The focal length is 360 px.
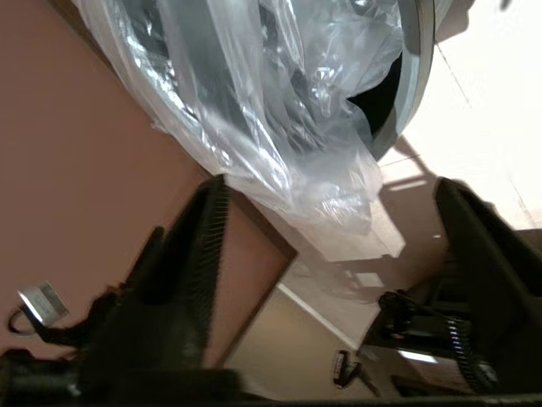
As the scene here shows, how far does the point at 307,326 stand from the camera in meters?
1.237

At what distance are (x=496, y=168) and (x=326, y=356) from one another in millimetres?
960

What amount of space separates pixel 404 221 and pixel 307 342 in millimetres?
699

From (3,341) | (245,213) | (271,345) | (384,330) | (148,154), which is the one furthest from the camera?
(271,345)

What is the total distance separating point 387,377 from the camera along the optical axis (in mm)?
613

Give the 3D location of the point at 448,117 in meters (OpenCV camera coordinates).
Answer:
(0.250, -0.121, 0.493)

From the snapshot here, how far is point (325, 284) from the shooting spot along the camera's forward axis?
1.067 m

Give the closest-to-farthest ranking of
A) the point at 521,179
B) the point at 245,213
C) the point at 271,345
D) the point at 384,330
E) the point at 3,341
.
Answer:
the point at 521,179, the point at 384,330, the point at 3,341, the point at 245,213, the point at 271,345

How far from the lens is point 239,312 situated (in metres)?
0.902

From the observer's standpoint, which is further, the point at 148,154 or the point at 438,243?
the point at 148,154

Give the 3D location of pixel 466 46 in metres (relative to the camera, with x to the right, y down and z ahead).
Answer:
(0.235, -0.189, 0.418)

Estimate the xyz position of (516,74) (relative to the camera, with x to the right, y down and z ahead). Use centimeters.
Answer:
(29.0, -15.3, 40.5)

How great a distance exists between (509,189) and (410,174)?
0.498 ft

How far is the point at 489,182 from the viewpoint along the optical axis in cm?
52.3

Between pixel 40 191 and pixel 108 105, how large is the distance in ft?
0.739

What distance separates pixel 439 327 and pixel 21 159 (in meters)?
0.774

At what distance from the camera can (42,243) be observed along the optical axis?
0.713 meters

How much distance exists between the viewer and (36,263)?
702 mm

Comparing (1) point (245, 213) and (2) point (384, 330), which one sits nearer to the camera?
(2) point (384, 330)

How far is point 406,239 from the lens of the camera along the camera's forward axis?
726mm

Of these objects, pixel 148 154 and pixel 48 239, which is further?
pixel 148 154

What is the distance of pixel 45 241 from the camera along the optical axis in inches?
28.18

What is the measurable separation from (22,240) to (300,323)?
2.716 feet
